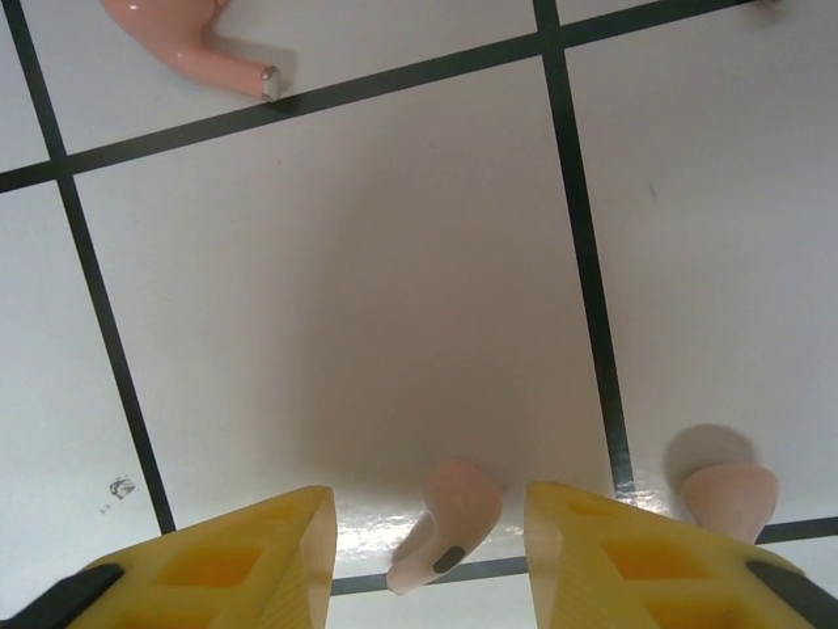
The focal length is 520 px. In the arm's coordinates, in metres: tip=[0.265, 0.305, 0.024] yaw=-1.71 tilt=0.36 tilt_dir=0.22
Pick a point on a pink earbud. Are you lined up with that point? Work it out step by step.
Pink earbud: pixel (452, 518)
Where the gripper would land: (437, 481)
Offset right in the picture ≈ 0.003 m
Offset up in the picture ≈ -0.006 m
Picture right, in the arm's axes = (cos(yaw), sin(yaw)) = (cos(-1.71), sin(-1.71)) = (-0.139, -0.990)
Picture up, in the arm's axes = (-sin(yaw), cos(yaw)) = (0.990, -0.139)
Move = offset right × picture right + offset up × picture up = 0.003 × (-0.139, -0.990) + (-0.006) × (0.990, -0.139) = (-0.006, -0.002) m
Goal = tip + move = (0.265, 0.305) + (-0.006, -0.002) = (0.259, 0.303) m
Distance to move = √((-0.006)² + (-0.002)²) = 0.006 m
Lined up (within 0.02 m)? 0.006 < 0.02, so yes
